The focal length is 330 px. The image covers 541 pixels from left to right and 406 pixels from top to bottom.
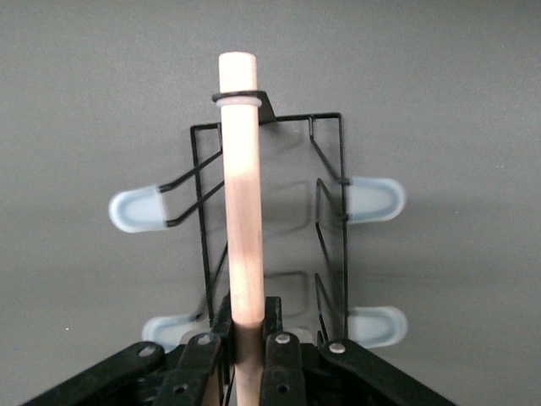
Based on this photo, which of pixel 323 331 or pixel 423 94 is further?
pixel 323 331

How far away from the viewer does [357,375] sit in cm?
9.6

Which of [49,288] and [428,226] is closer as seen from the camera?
[428,226]

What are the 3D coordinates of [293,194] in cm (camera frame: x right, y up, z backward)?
(1.9, 1.1, -29.8)

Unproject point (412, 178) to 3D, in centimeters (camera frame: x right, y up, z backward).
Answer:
(12.4, 2.6, -29.2)

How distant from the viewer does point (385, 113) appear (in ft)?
0.930

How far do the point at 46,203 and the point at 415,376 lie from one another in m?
0.398

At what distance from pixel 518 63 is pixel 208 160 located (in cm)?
27.6

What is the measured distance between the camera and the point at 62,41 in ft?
0.928

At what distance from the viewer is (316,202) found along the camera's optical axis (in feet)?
0.978

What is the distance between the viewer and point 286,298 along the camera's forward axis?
1.034 ft

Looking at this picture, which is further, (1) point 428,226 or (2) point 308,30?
(1) point 428,226

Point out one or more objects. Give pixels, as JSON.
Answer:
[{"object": "peg", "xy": [135, 211]}]

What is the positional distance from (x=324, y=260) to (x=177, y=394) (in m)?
0.234

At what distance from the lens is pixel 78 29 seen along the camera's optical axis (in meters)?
0.281

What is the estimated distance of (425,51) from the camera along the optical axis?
0.274m

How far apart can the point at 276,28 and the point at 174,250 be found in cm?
21.8

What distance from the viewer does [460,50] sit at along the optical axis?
0.895 ft
